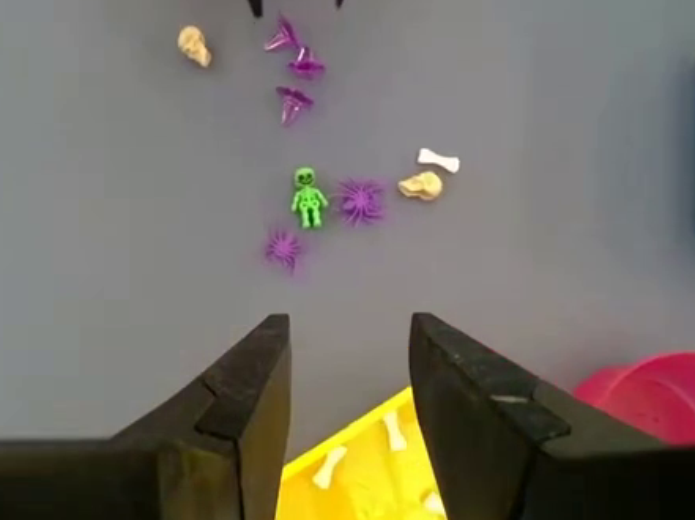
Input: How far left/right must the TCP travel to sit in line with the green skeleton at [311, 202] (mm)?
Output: 9 millimetres left
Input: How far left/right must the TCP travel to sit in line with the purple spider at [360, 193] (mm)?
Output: 19 millimetres right
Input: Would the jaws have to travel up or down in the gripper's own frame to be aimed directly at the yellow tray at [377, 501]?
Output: down
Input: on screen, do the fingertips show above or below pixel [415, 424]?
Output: above
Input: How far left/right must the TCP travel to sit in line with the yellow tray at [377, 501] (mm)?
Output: 27 millimetres right
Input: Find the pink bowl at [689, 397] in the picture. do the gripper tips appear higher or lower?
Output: higher
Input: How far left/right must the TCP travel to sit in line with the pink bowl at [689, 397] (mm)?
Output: 209 millimetres right
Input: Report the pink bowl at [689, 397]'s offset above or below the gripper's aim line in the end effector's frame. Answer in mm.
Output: 126 millimetres down
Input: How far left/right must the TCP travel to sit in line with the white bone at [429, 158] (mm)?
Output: 62 millimetres right
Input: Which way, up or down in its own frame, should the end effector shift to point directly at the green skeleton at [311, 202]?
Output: down
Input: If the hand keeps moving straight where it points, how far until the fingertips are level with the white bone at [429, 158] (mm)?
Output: 214 millimetres
